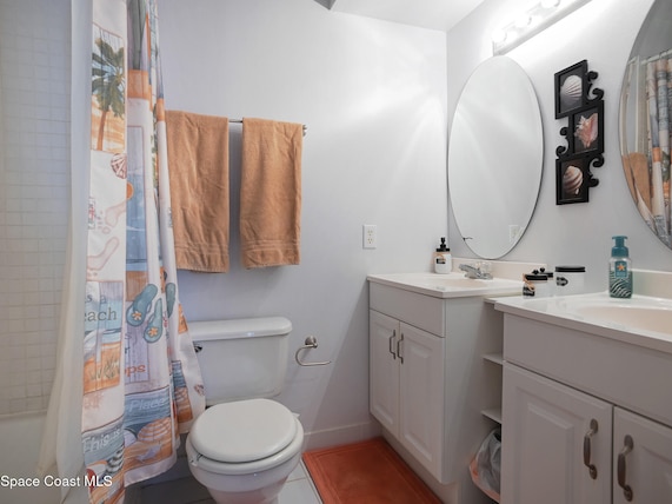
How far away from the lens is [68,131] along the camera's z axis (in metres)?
1.38

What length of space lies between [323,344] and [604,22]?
174 centimetres

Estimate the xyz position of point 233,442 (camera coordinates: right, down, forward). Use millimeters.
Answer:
(-324, 600, 1096)

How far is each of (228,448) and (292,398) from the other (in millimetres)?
711

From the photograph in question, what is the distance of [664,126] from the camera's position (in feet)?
3.65

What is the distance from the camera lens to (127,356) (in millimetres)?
1086

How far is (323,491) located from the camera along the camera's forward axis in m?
1.49

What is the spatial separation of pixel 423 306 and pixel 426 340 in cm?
13

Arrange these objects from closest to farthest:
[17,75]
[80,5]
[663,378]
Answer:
[663,378] → [80,5] → [17,75]

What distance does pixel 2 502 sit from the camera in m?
1.19

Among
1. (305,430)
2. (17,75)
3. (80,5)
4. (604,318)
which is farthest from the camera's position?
(305,430)

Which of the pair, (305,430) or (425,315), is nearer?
(425,315)

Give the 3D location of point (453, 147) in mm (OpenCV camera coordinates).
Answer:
(663, -587, 1983)

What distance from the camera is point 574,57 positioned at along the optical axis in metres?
1.37

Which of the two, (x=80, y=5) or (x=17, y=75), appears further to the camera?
(x=17, y=75)

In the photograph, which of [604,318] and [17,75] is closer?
[604,318]

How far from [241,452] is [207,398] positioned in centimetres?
44

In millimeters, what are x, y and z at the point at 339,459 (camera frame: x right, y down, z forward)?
(17, 1026, 1725)

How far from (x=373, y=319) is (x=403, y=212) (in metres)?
0.61

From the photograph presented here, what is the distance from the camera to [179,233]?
1457 mm

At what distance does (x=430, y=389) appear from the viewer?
1.37 metres

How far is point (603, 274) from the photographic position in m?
1.28

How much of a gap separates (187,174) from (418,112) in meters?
1.29
